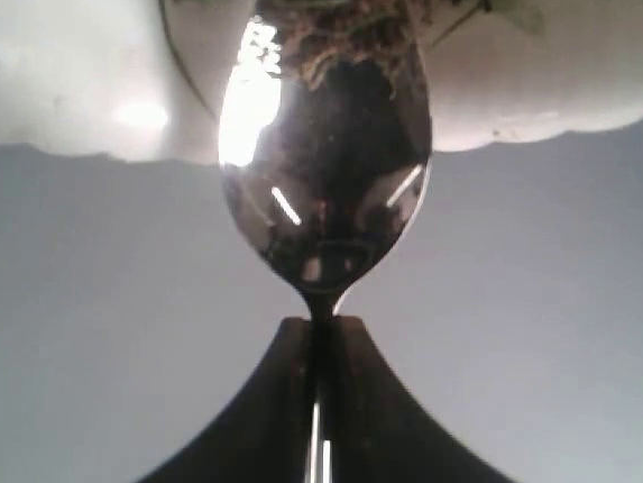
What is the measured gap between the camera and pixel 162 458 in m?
0.56

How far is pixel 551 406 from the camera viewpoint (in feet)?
1.85

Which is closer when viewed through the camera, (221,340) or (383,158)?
(383,158)

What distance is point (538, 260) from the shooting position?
1.851 feet

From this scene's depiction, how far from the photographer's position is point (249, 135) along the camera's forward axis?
0.11 meters

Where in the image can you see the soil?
(343,14)

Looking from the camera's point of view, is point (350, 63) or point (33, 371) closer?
point (350, 63)

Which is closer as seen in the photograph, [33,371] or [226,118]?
[226,118]

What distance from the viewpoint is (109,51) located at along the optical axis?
3.66 inches

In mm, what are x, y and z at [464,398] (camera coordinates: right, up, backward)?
(141, -155, -561)

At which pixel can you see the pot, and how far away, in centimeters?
(74, 85), 8.9 centimeters

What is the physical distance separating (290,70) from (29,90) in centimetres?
4.3

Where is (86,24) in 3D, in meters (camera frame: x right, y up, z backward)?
(-0.038, 0.035, -0.089)

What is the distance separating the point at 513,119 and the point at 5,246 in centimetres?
56.0

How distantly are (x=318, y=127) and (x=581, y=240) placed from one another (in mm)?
531

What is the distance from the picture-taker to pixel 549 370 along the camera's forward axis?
56.4 centimetres

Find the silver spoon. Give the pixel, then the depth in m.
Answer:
[328, 203], 0.109 m

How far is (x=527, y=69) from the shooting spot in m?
0.10

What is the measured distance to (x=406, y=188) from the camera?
0.11 m
